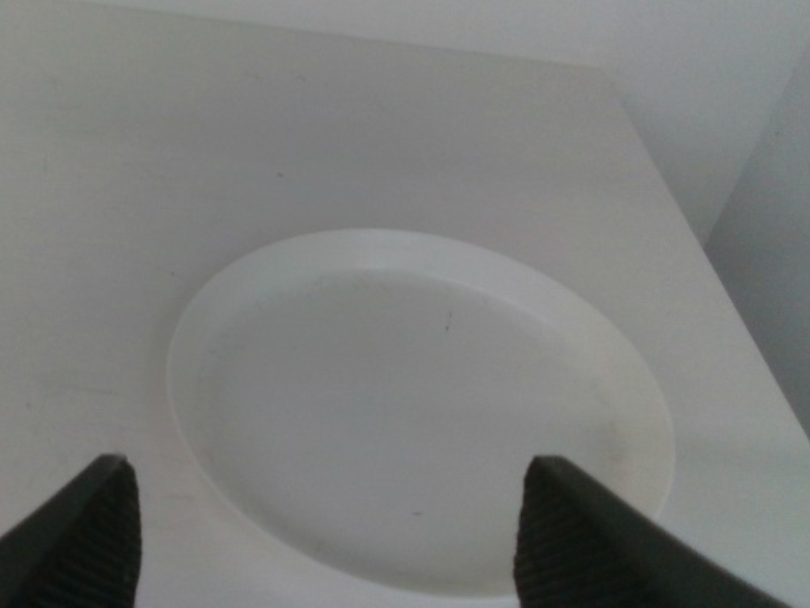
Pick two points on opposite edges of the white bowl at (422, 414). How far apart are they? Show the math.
Physical size ≈ 18.7 cm
Edges: (171, 350), (671, 475)
Size in the image = sqrt((671 - 171)^2 + (475 - 350)^2) = 515 px
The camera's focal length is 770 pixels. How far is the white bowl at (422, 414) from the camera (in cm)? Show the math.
Depth = focal length * physical size / size in the image = 770 * 18.7 / 515 = 28.0 cm
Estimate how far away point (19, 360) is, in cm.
30.4
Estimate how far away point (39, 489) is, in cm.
25.9
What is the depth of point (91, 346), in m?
0.313
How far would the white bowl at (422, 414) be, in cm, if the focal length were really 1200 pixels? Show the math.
Depth = focal length * physical size / size in the image = 1200 * 18.7 / 515 = 43.6 cm
